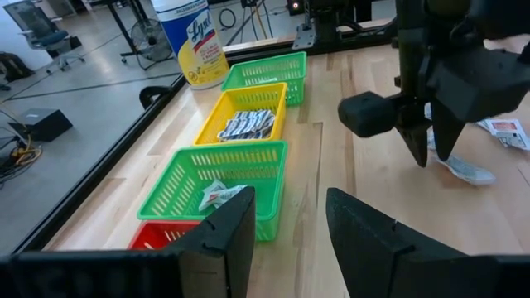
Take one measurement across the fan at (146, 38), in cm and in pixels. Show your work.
Physical size ≈ 55.5 cm
Opposite edges: (139, 21), (157, 61)
Size in the image = √((157 - 139)² + (61 - 21)²) = 44 px
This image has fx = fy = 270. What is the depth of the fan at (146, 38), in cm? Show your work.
Depth = focal length × physical size / size in the image = 270 × 55.5 / 44 = 340.6 cm
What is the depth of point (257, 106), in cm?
47.2
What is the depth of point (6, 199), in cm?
219.0
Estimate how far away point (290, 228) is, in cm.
29.7
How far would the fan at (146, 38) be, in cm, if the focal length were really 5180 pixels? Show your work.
Depth = focal length × physical size / size in the image = 5180 × 55.5 / 44 = 6533.9 cm
